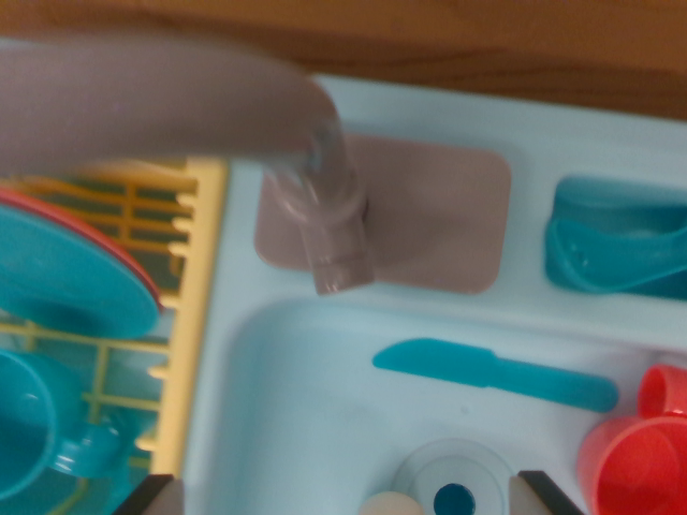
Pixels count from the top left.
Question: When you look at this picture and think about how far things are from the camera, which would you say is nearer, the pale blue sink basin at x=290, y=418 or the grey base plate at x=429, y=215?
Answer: The grey base plate.

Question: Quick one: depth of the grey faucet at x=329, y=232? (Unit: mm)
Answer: 181 millimetres.

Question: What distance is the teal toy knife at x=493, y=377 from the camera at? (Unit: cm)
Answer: 29.2 centimetres.

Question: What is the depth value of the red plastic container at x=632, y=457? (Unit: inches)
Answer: 11.3 inches.

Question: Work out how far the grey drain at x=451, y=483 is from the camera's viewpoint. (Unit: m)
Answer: 0.294 metres.

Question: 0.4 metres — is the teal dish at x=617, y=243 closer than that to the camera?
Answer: Yes.

